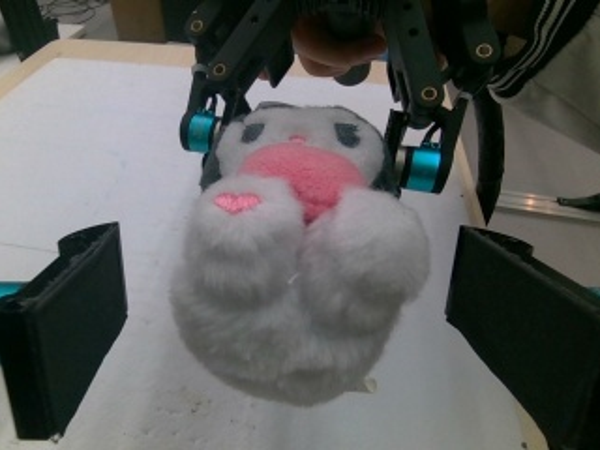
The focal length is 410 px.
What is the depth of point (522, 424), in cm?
21.9
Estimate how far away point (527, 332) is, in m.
0.072
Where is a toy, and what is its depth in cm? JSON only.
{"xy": [302, 270], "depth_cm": 7.5}
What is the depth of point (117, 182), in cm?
36.4
